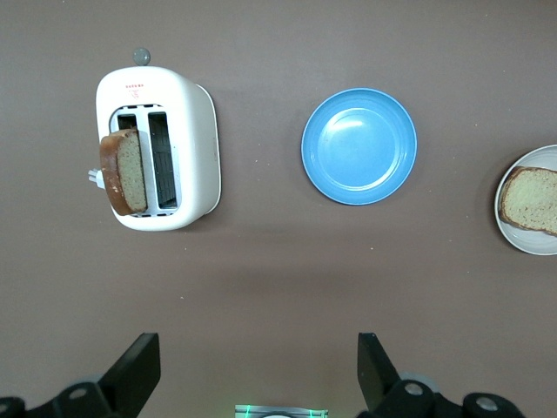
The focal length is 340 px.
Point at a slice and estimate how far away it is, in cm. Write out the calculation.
Position in the image: (120, 150)
Edges: (117, 131), (127, 214)
Size in the image = √((127 - 117)² + (214 - 131)²) = 84 px
True size ≈ 10.0 cm
Distance = focal length · true size / size in the image = 340 · 10.0 / 84 = 40.5 cm
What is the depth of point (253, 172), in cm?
61.4
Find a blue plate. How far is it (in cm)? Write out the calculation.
Position in the image: (359, 139)
Edges: (317, 188), (400, 104)
Size in the image = √((400 - 317)² + (188 - 104)²) = 118 px
True size ≈ 19.7 cm
Distance = focal length · true size / size in the image = 340 · 19.7 / 118 = 56.8 cm
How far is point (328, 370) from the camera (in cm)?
68.4
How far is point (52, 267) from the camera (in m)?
0.66
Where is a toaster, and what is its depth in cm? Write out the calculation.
Position in the image: (171, 109)
Edges: (151, 67), (166, 230)
Size in the image = √((166 - 151)² + (230 - 67)²) = 164 px
True size ≈ 21.5 cm
Distance = focal length · true size / size in the image = 340 · 21.5 / 164 = 44.6 cm
